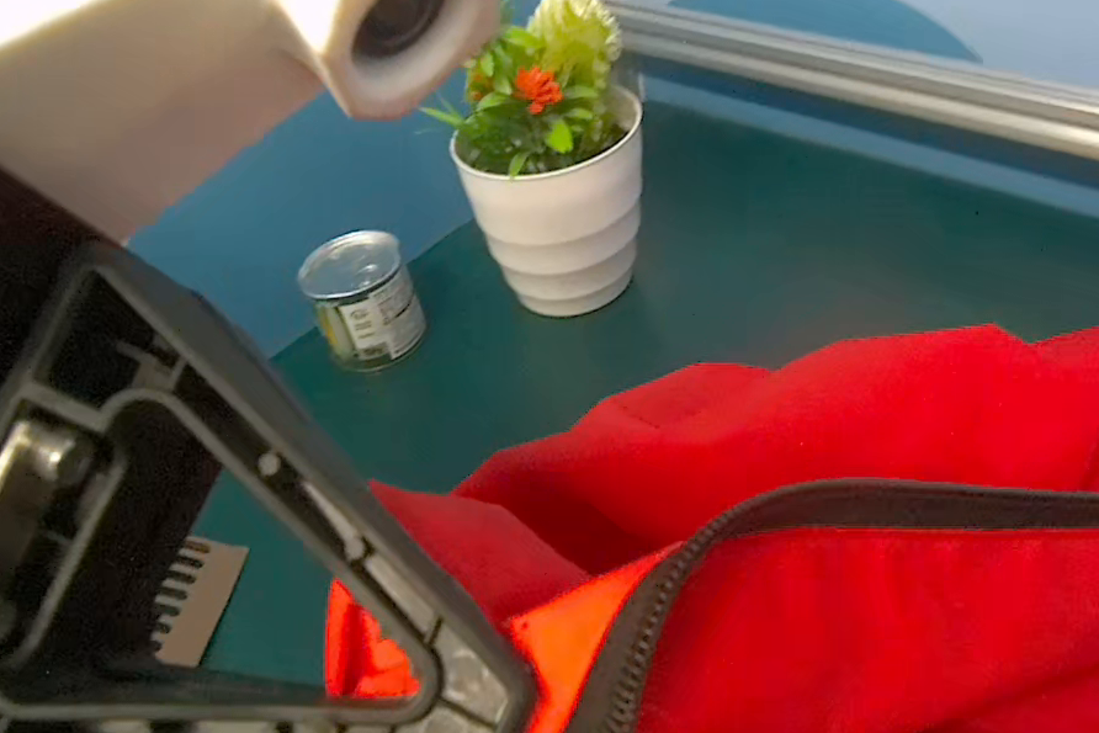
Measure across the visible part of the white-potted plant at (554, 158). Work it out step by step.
Physical size: about 13.1 cm
Endpoints: (468, 198), (640, 119)
Size in the image = sqrt((640 - 468)^2 + (198 - 119)^2) = 189 px
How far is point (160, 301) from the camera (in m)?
0.11
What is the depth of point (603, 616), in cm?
12.5
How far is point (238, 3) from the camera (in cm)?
12.9
